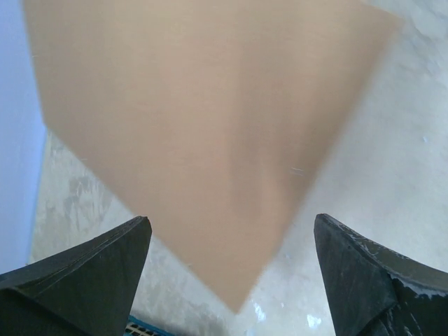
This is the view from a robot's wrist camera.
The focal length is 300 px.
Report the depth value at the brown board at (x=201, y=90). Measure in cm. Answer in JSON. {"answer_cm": 42.9}
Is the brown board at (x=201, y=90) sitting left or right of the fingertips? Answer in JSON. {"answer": "left"}
